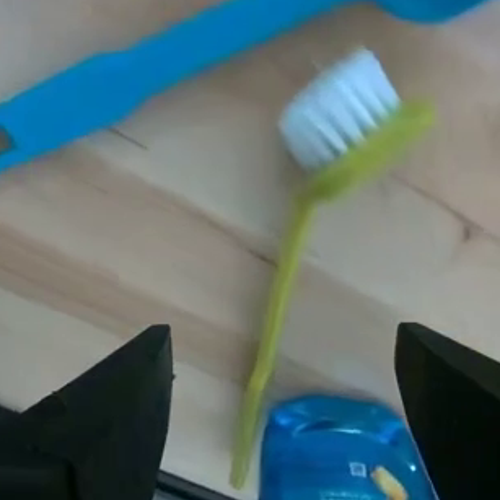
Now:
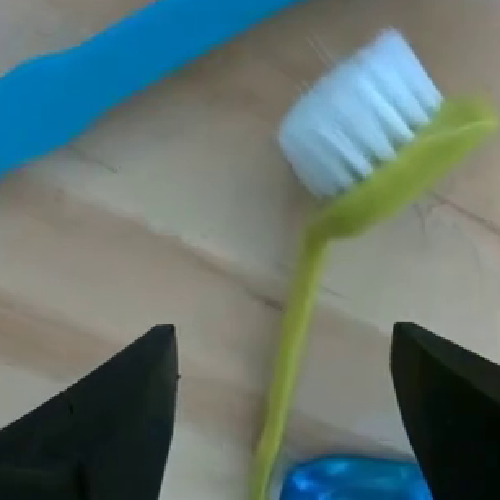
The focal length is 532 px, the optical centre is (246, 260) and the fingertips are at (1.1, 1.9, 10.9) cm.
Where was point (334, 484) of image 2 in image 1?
[312, 419]
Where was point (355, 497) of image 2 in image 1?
[330, 428]
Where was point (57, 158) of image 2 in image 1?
[100, 136]
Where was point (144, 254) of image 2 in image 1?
[163, 216]
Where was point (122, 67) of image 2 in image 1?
[162, 65]
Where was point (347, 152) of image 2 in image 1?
[330, 136]
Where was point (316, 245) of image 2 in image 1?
[304, 208]
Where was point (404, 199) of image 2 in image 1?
[370, 174]
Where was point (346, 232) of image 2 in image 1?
[327, 195]
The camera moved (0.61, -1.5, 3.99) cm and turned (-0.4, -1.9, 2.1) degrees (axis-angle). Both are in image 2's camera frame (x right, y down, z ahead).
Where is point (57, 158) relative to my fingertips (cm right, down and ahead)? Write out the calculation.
In image 1: (100, 136)
Lens distortion: small
Corrected for the turn = (100, 136) rotated by (0.4, 1.9, -2.1) degrees = (114, 138)
Parallax in x = 114 - 57 = 57 px
Pixels from centre = 114 - 246 = -132 px
Depth = (focal length * move right - pixels from centre * move ahead) / parallax = (532 * 0.61 - (-132) * 3.99) / 57 = (324.52 - (-526.68)) / 57 = 851.2 / 57 = 14.9 cm
Right of the camera = (x - centre x) * depth / focal length = (57 - 246) * 14.9 / 532 = -5.3 cm
Down from the camera = (y - centre y) * depth / focal length = (158 - 260) * 14.9 / 532 = -2.9 cm
From the fingertips = (right, down, depth) - fingertips = (-5.3, -2.9, 14.9) - (1.1, 1.9, 10.9) = (-6.4, -4.8, 4.0) cm
Is that point where the fingertips would close? no
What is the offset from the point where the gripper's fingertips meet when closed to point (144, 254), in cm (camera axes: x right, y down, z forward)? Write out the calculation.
In image 1: (163, 216)
Lens distortion: small
Corrected for the turn = (163, 216) rotated by (0.4, 1.9, -2.1) degrees = (179, 215)
Parallax in y = 215 - 254 = -39 px
Pixels from centre = 215 - 260 = -45 px
Depth = (focal length * move down - pixels from centre * move ahead) / parallax = (532 * (-1.5) - (-45) * 3.99) / (-39) = (-798 - (-179.55)) / (-39) = -618.45 / (-39) = 15.9 cm
Right of the camera = (x - centre x) * depth / focal length = (144 - 246) * 15.9 / 532 = -3.0 cm
Down from the camera = (y - centre y) * depth / focal length = (254 - 260) * 15.9 / 532 = -0.2 cm
From the fingertips = (right, down, depth) - fingertips = (-3.0, -0.2, 15.9) - (1.1, 1.9, 10.9) = (-4.1, -2.1, 5.0) cm
Is that point where the fingertips would close? no
